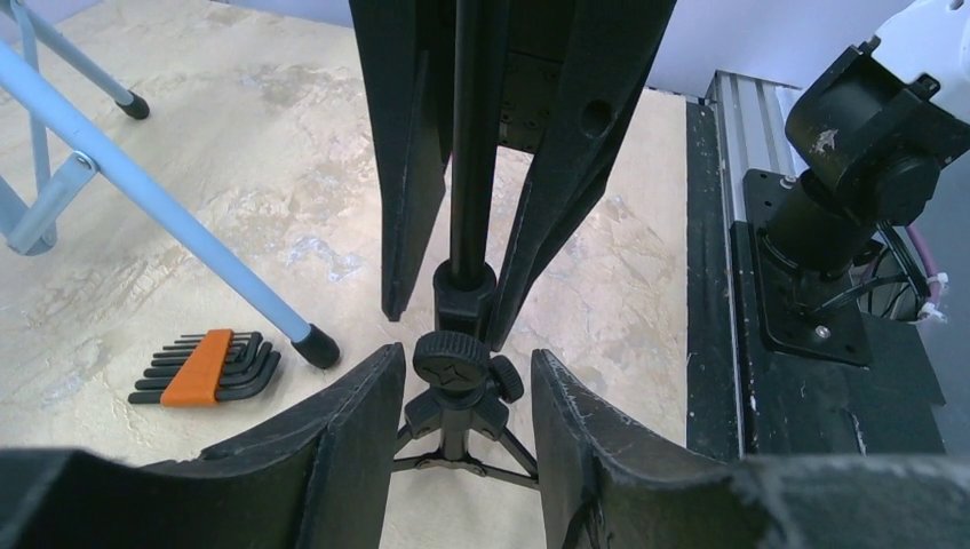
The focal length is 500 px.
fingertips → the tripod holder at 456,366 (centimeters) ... 0.6
